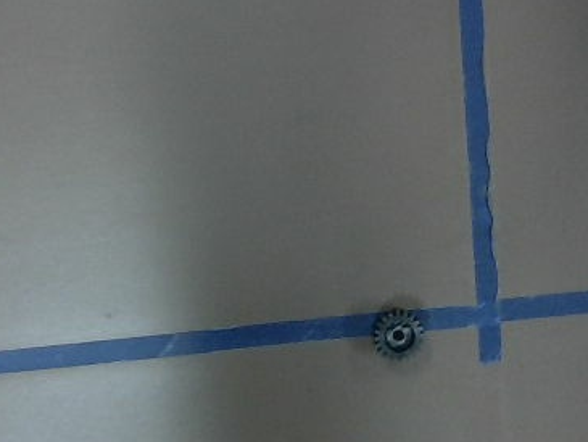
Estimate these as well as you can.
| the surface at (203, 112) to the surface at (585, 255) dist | 17.1 centimeters |
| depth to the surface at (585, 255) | 31.5 centimeters |
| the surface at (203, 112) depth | 30.9 centimeters |
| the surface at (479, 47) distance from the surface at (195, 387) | 18.4 centimeters |
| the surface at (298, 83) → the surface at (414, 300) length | 10.2 centimeters |
